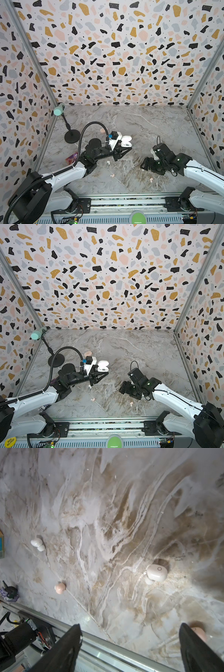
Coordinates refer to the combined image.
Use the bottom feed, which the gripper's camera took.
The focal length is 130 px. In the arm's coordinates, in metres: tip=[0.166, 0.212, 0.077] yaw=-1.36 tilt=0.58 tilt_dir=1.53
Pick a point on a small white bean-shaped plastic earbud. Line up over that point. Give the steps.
Small white bean-shaped plastic earbud: pixel (157, 572)
Where the gripper would land: (158, 589)
Offset right in the image ≈ 0.001 m
Offset up in the image ≈ 0.025 m
Image right, in the arm's axes = (cos(yaw), sin(yaw)) = (cos(-1.36), sin(-1.36)) = (0.209, -0.978)
Image up, in the arm's axes = (-sin(yaw), cos(yaw)) = (0.978, 0.209)
Move = offset right × image right + offset up × image up = 0.001 × (0.209, -0.978) + 0.025 × (0.978, 0.209) = (0.025, 0.004) m
Goal = tip + move = (0.166, 0.212) + (0.025, 0.004) = (0.191, 0.216) m
Distance to move = √(0.025² + 0.004²) = 0.025 m
Already lined up (within 0.02 m)? 0.025 ≥ 0.02, so no
